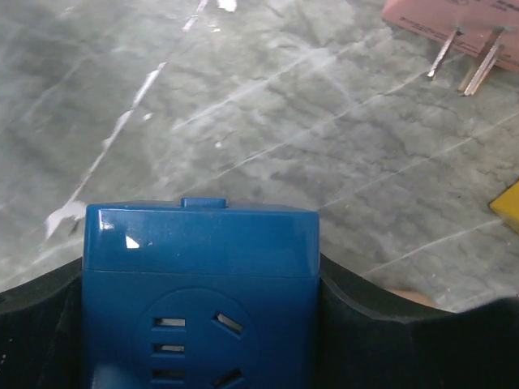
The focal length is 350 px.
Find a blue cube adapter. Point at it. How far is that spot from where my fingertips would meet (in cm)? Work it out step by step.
Where the fingertips would meet: pixel (210, 237), depth ~ 14.9 cm
Blue cube adapter: pixel (198, 244), depth ~ 8.9 cm
Forward = object depth - fingertip depth = 8.9 - 14.9 = -6.0 cm
Right of the fingertips ~ -0.1 cm
Down from the fingertips ~ -0.6 cm
Distance = sqrt(forward**2 + right**2 + down**2) = sqrt((-6.0)**2 + (-0.1)**2 + (-0.6)**2) = 6.0 cm
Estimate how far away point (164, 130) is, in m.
0.17
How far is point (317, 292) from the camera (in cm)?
8.9
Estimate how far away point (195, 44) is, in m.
0.15
